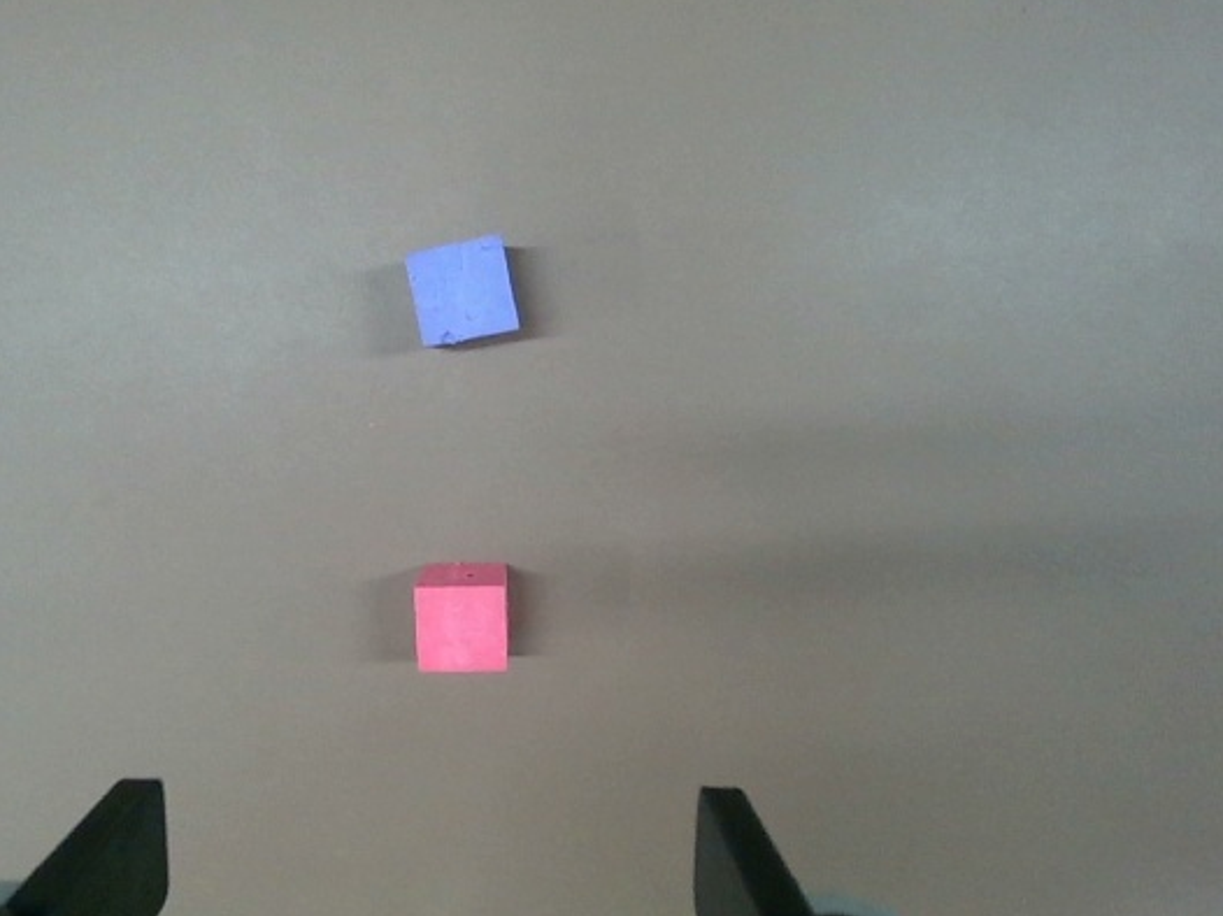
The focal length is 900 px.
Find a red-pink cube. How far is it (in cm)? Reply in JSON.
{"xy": [461, 621], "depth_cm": 59.6}
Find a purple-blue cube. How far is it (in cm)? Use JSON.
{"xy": [461, 291], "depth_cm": 56.0}
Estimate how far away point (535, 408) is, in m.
0.629
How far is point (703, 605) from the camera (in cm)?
64.9
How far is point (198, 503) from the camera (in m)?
0.646
